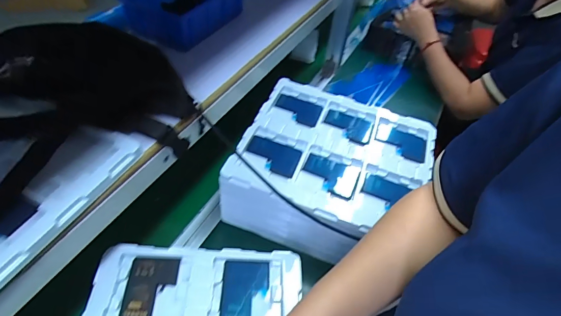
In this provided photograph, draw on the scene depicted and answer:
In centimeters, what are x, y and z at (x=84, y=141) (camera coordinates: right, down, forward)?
(-23.5, -1.9, 41.5)

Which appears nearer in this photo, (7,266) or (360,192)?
(7,266)

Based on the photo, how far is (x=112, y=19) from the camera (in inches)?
24.80

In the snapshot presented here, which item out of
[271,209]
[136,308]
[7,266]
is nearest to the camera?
[7,266]

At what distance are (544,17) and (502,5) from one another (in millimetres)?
380

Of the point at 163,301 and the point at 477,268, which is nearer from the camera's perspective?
the point at 477,268

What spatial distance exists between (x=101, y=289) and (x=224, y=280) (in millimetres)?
161

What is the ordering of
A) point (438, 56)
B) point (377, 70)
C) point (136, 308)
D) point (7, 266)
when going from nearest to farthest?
point (7, 266) → point (136, 308) → point (438, 56) → point (377, 70)

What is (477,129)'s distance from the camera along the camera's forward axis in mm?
315

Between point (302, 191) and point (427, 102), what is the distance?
558 millimetres

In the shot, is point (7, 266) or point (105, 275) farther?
point (105, 275)

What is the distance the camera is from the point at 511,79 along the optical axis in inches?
32.23

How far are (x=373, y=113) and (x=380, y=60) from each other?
442 millimetres

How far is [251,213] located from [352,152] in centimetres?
20.1

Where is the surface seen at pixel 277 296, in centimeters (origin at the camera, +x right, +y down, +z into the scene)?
(-0.4, 19.4, 48.5)

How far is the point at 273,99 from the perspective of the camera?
672 mm

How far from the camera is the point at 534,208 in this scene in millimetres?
185

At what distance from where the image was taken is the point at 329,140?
608mm

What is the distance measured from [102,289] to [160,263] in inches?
3.06

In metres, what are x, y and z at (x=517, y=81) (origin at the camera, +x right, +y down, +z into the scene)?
(0.554, -0.178, 0.809)

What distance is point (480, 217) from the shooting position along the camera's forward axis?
0.720 ft

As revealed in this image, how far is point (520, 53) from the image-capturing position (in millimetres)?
802

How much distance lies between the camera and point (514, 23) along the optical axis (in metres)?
0.91
